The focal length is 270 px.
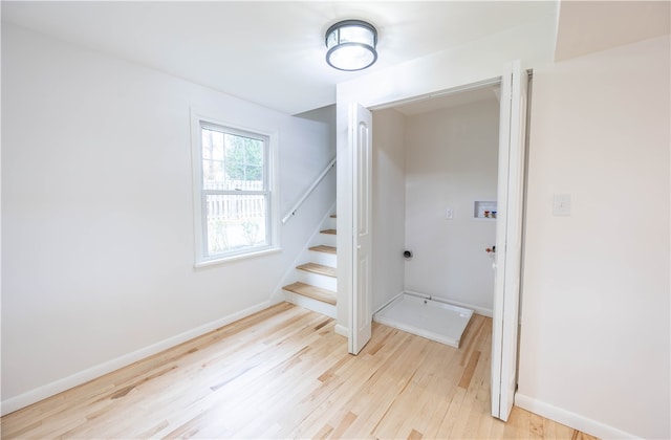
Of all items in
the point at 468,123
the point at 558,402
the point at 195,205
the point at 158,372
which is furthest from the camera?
the point at 468,123

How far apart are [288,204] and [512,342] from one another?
2599 millimetres

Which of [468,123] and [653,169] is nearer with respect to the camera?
[653,169]

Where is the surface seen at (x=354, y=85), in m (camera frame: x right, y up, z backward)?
(0.17, 1.15, -2.33)

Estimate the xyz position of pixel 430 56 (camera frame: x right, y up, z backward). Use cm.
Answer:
(67, 116, -193)

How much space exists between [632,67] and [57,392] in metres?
3.85

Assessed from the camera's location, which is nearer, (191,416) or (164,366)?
(191,416)

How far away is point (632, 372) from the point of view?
4.59 ft

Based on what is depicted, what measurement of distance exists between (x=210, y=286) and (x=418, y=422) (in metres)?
2.09

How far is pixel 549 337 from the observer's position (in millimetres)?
1596

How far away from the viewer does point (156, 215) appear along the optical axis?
7.43 ft

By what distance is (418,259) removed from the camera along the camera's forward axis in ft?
11.3

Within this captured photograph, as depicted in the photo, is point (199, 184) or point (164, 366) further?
point (199, 184)

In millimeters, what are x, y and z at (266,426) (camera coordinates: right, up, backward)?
(-397, -1197, -1578)

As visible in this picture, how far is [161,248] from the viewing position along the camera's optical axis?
2.31 m

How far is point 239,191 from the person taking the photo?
2.91 m

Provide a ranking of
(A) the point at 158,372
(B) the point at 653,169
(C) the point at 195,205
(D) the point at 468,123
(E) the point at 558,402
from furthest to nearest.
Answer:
(D) the point at 468,123, (C) the point at 195,205, (A) the point at 158,372, (E) the point at 558,402, (B) the point at 653,169

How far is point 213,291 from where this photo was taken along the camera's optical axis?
2.70 m

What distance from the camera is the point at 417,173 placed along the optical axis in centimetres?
339

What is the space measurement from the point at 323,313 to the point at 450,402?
61.9 inches

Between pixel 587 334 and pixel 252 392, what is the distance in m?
2.05

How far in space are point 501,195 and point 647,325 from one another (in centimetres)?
93

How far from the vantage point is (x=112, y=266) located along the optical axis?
2033mm
